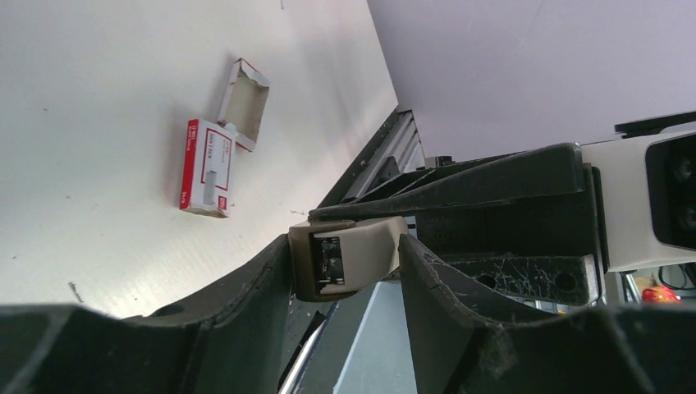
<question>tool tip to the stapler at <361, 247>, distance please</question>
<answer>0.025 meters.</answer>
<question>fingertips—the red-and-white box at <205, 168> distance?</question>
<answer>0.151 meters.</answer>
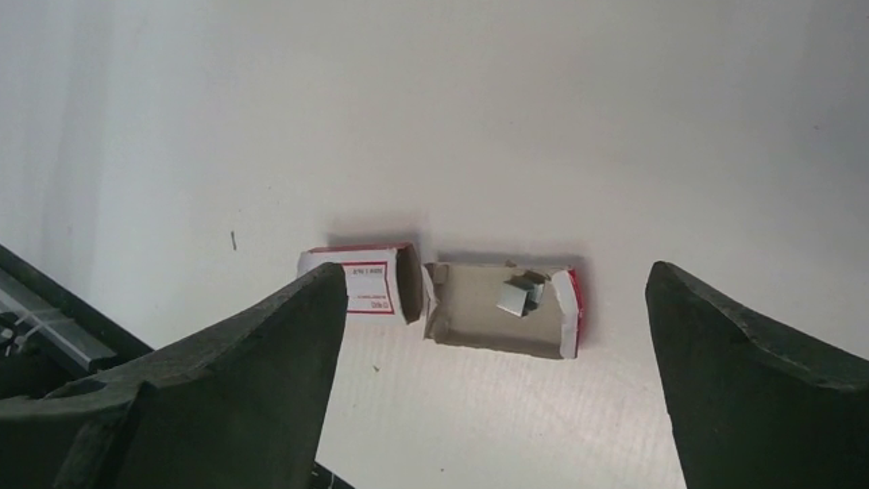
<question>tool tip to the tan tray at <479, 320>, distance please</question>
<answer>0.125 meters.</answer>
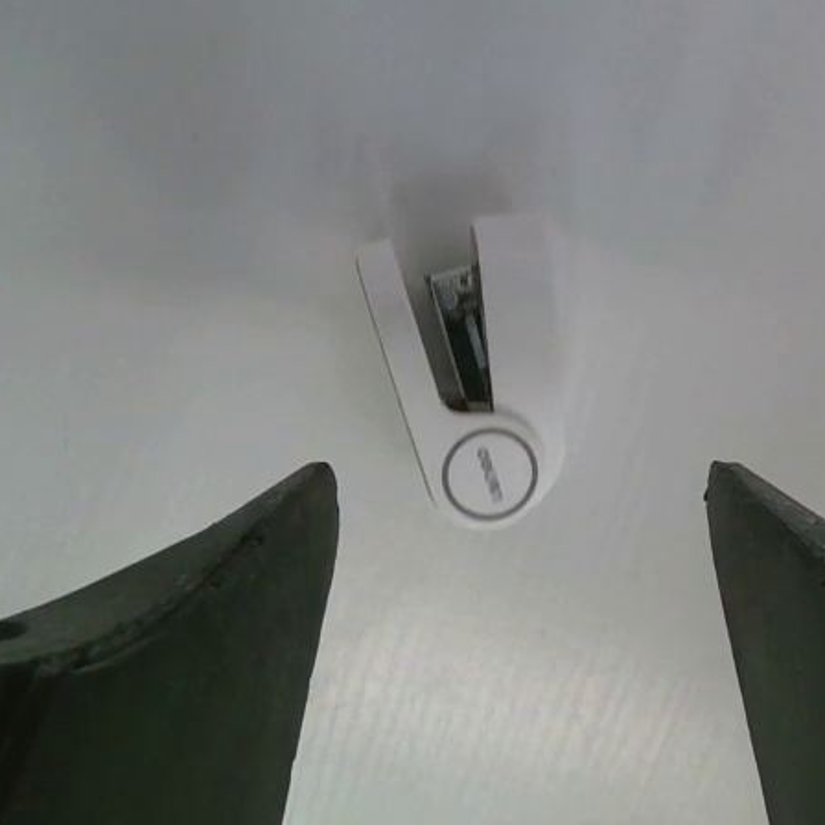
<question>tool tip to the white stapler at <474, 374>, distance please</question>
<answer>0.039 meters.</answer>
